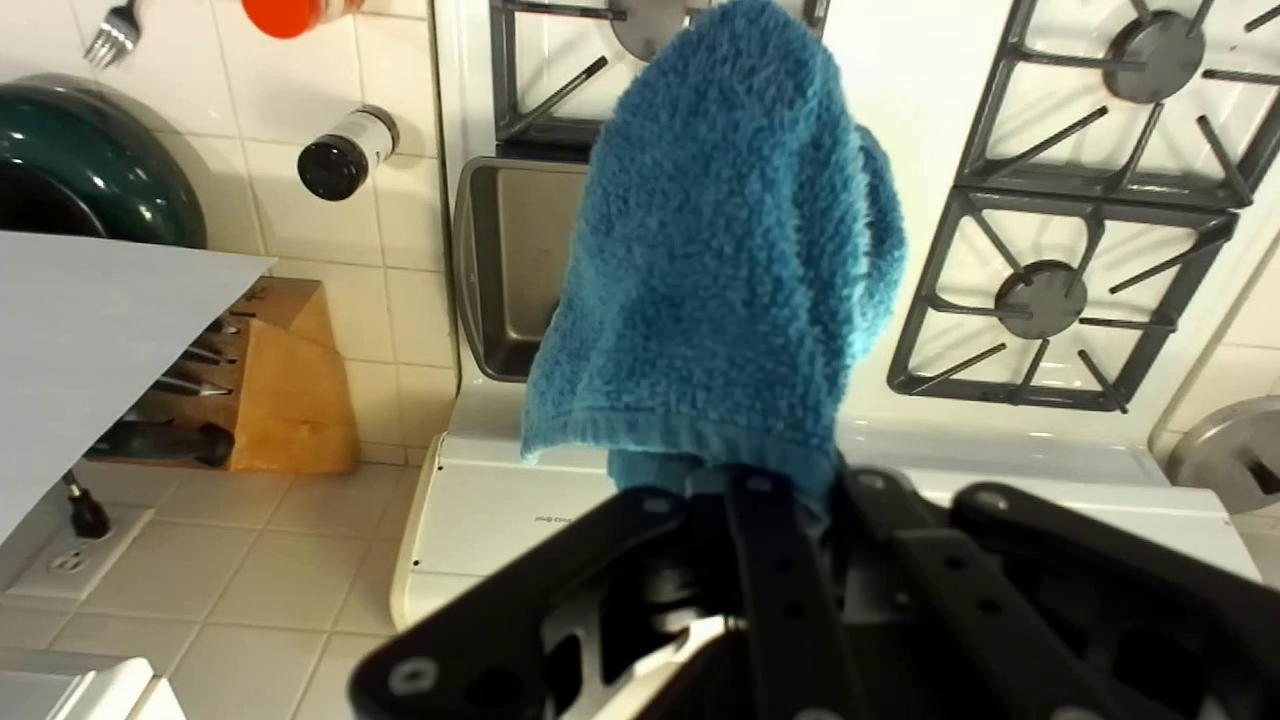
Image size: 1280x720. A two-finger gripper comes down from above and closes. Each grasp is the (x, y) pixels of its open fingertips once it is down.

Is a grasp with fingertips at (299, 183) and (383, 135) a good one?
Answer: Yes

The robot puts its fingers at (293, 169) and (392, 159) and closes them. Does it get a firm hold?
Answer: Yes

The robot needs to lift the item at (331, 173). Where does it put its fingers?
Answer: [[305, 125], [374, 192]]

